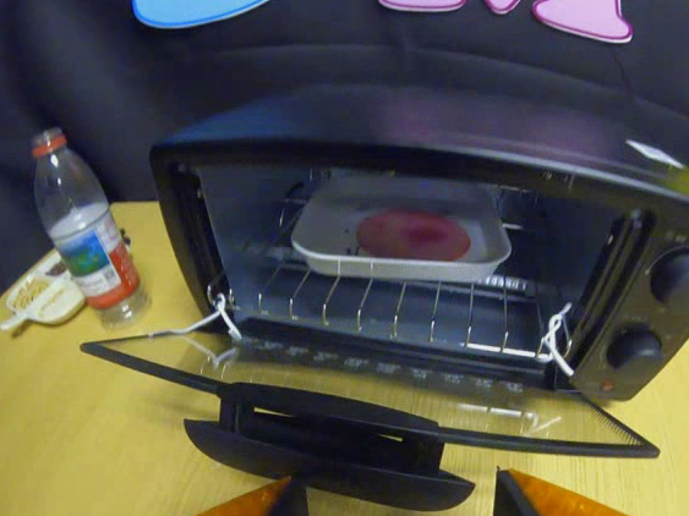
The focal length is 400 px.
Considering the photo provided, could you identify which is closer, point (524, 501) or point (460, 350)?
point (524, 501)

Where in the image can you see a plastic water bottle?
(86, 230)

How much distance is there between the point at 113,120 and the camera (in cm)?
65.2

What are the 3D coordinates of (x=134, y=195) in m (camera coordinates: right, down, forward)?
(-0.460, -0.171, 0.760)

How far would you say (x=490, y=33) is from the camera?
0.47 meters

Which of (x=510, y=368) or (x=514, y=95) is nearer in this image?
(x=510, y=368)

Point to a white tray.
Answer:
(328, 245)

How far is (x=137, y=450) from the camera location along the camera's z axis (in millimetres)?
212

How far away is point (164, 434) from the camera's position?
0.23 meters

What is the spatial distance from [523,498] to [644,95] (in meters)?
0.68

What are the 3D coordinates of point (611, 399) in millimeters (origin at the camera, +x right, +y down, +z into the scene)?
(183, 107, 209)

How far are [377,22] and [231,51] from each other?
0.24m

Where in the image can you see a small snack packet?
[40,296]

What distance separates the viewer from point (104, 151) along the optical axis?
27.46 inches

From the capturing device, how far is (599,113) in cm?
49.5

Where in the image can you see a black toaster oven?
(671, 232)

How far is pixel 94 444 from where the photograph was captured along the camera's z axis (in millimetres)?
213

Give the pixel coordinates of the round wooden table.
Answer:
[22, 453]

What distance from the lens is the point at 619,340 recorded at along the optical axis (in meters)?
0.18

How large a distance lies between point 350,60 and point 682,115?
56.1cm

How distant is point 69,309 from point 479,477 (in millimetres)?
428
